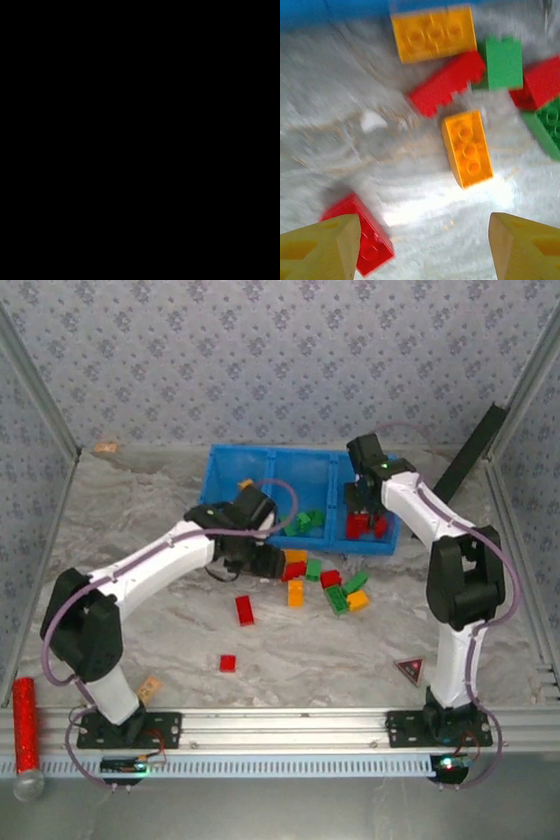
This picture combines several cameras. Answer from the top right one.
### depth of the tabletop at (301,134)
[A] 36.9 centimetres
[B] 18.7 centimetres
B

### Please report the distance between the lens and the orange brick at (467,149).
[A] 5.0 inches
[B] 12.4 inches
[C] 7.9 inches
C

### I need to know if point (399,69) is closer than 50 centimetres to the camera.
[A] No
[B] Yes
B

